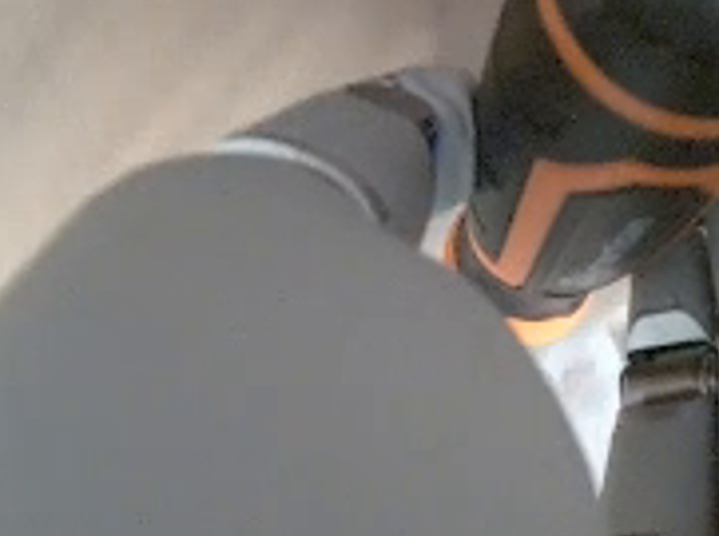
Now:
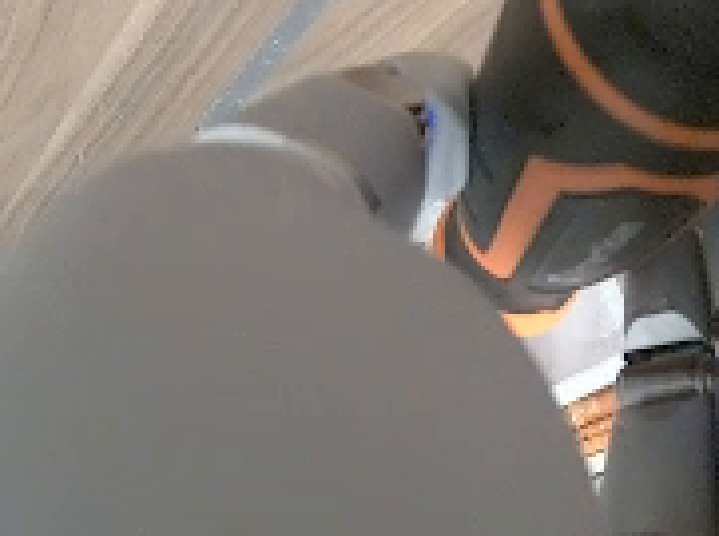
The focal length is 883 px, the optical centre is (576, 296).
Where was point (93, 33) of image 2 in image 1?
out of view
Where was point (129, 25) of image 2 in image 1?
out of view
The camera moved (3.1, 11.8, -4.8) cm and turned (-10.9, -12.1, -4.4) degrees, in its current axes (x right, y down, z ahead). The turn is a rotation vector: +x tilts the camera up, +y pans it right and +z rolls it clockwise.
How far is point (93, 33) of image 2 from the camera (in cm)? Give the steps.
In image 1: out of view, so can't triangulate
Depth by eye ≈ 42.6 cm
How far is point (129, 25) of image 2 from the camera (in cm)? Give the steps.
In image 1: out of view, so can't triangulate
Depth by eye ≈ 43.0 cm
